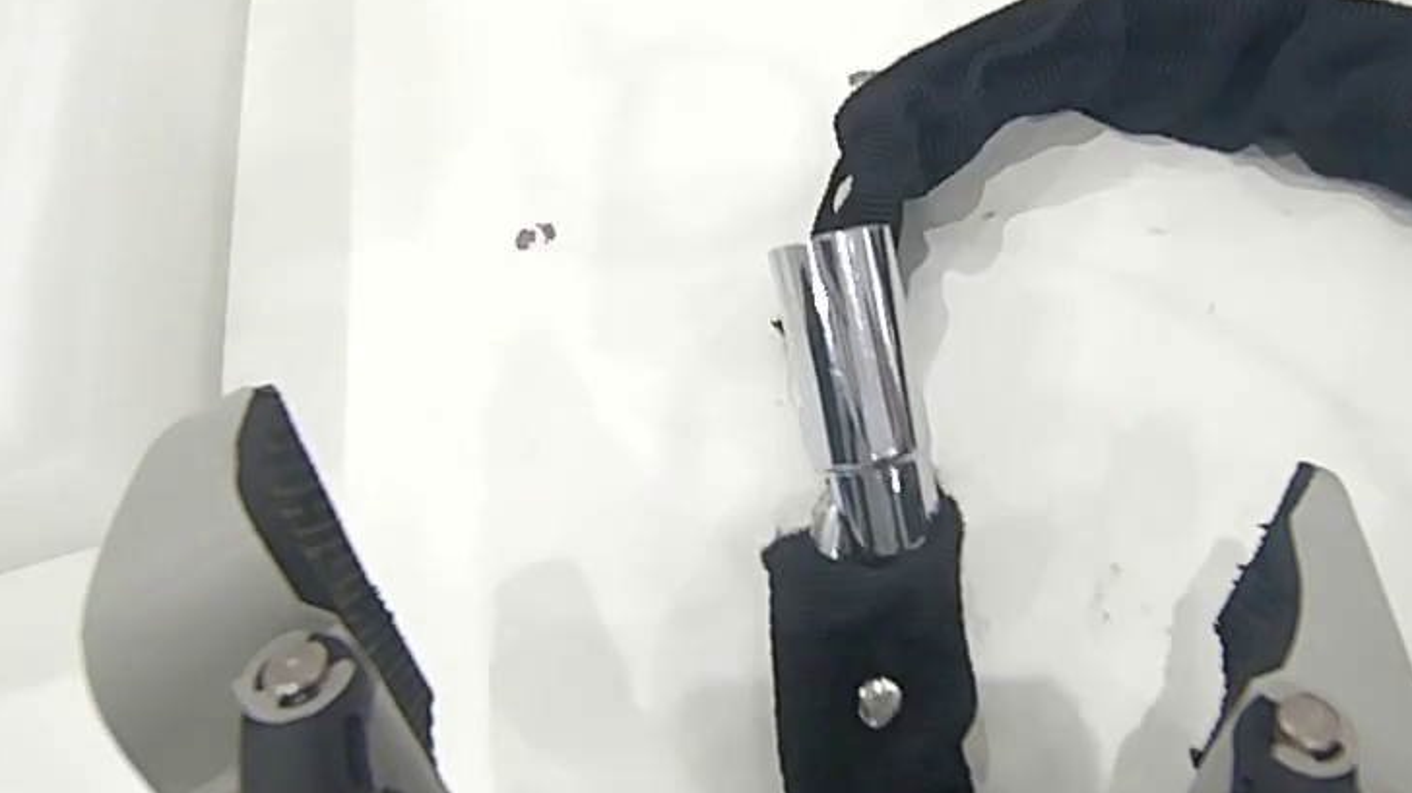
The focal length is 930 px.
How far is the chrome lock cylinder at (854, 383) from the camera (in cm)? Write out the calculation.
True span ≈ 4.7 cm
Edge pixels: (831, 231), (882, 556)
Apparent span = √((882 - 831)² + (556 - 231)²) = 329 px
Depth = focal length × true span / apparent span = 930 × 4.7 / 329 = 13.3 cm
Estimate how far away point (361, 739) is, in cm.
8.0
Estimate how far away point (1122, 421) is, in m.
0.156
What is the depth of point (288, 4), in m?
0.248
